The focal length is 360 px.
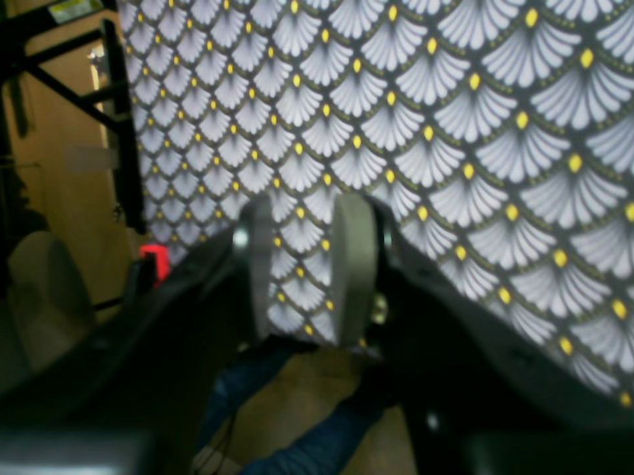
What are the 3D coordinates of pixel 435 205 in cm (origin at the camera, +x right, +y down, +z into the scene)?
(5.8, -1.6, 17.8)

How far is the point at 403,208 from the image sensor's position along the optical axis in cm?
18.7

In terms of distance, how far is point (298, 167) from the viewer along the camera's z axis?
221 mm

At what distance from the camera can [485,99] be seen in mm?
160

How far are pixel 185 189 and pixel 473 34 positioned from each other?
22.1 centimetres

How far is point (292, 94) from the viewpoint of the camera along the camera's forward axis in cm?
21.5

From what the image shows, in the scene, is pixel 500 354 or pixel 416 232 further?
pixel 416 232

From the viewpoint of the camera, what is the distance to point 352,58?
0.192 meters

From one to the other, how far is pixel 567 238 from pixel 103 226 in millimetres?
1959

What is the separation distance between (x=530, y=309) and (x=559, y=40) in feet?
0.366

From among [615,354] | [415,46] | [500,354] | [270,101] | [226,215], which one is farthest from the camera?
[226,215]

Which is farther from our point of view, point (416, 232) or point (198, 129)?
point (198, 129)

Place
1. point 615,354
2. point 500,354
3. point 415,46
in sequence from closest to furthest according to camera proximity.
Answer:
point 500,354 → point 615,354 → point 415,46

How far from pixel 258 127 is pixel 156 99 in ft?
0.381

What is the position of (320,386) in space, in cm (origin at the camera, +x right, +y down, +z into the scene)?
(1.1, 50.9, 122.0)

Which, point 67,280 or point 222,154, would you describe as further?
point 67,280

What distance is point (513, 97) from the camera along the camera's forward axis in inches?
6.08

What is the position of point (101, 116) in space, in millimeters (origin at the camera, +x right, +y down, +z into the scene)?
(-554, -311, 903)

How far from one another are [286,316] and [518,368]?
0.197 metres

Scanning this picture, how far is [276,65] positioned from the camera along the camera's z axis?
0.219m

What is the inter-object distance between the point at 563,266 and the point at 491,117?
2.77 inches

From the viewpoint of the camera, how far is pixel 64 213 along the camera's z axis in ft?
6.452

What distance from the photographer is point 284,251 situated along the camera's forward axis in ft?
0.781
